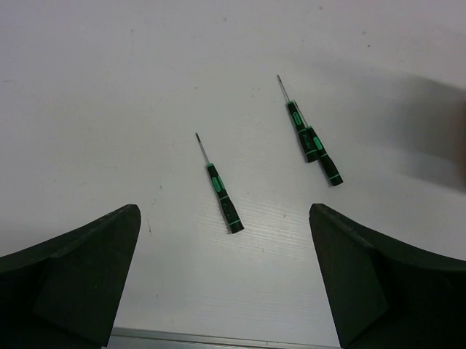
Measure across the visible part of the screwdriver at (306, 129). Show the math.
True size ≈ 18.7 cm
Edges: (277, 77), (338, 184)
Apparent size = √((338 − 277)² + (184 − 77)²) = 123 px
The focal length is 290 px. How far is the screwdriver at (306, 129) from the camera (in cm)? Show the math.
Depth = focal length × true size / apparent size = 290 × 18.7 / 123 = 44.1 cm
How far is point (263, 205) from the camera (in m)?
0.39
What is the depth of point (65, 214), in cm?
33.3
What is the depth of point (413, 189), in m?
0.45
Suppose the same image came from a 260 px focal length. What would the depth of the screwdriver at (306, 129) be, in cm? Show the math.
Depth = focal length × true size / apparent size = 260 × 18.7 / 123 = 39.5 cm
